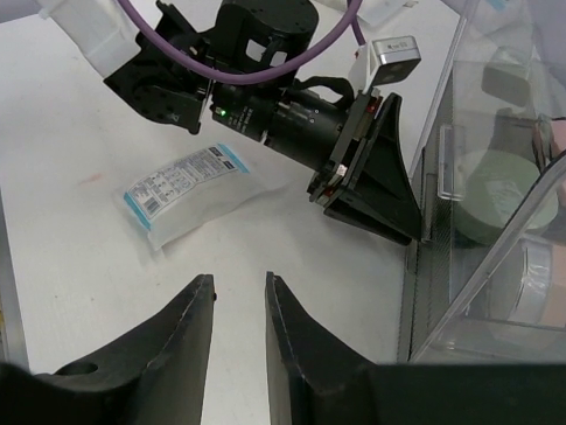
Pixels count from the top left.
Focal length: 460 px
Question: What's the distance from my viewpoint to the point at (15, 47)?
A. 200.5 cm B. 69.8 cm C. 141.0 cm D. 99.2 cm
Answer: B

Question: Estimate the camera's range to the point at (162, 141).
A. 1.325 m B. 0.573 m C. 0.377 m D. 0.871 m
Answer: B

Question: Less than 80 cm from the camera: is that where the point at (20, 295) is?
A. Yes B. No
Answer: A

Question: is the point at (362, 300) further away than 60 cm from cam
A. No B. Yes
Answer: A

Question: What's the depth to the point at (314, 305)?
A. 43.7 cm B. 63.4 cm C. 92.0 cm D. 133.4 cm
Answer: A

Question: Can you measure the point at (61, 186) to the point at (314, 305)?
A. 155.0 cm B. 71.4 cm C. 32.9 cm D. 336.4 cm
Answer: C

